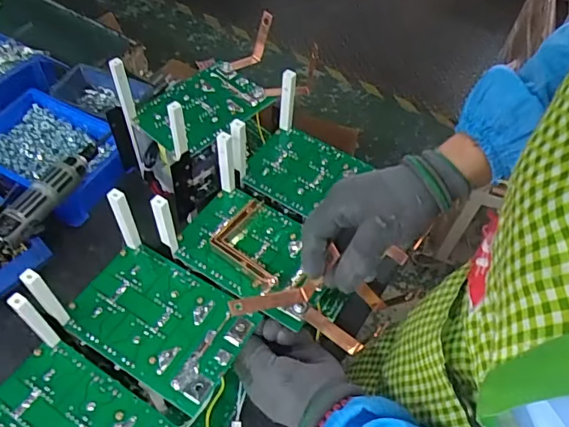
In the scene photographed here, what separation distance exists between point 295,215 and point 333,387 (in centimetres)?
20.6

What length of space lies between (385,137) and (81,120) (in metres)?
1.290

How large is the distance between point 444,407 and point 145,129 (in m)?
0.458

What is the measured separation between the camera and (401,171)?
1.321ft

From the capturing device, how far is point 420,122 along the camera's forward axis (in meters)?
1.847

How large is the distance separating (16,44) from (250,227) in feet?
1.855

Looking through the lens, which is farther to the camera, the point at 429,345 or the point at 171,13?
the point at 171,13

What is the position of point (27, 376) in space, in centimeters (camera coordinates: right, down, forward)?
(-22.8, 14.4, 42.4)

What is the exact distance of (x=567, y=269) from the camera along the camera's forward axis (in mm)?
193

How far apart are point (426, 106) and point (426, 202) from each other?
1638 millimetres

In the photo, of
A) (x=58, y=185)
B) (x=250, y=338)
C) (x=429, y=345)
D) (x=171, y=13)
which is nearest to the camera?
(x=429, y=345)

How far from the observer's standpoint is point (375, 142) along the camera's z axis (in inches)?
70.55

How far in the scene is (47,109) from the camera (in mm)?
736

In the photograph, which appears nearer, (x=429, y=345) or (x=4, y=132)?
(x=429, y=345)

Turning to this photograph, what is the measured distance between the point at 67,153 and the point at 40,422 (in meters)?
0.432

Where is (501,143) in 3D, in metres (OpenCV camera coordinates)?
(0.169, -0.054, 0.376)

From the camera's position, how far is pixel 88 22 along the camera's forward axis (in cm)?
90.8

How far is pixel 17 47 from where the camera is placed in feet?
2.577

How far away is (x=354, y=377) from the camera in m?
0.569

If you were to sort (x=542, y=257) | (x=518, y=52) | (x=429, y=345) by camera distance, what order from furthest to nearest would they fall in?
(x=518, y=52) → (x=429, y=345) → (x=542, y=257)

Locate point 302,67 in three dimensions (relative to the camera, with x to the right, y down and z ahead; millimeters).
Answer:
(77, -621, 2060)

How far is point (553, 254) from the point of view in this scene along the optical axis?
20.2 cm

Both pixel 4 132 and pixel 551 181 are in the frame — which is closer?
pixel 551 181
